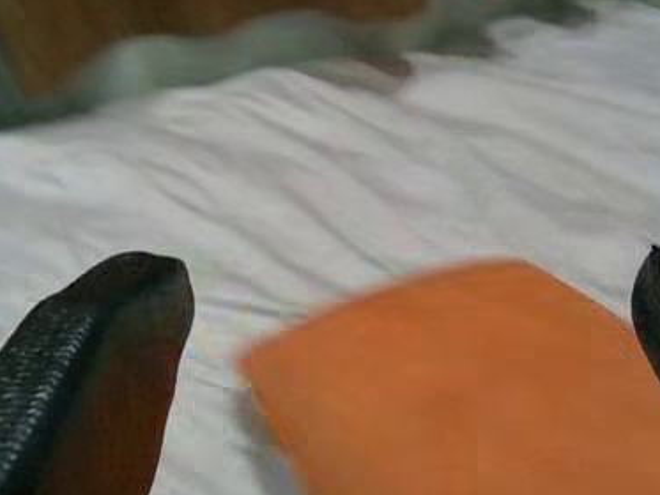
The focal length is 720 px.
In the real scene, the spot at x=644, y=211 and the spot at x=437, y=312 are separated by 30 centimeters, point to point.
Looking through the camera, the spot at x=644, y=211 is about 61 centimeters away.
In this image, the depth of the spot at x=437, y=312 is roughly 41 centimeters.
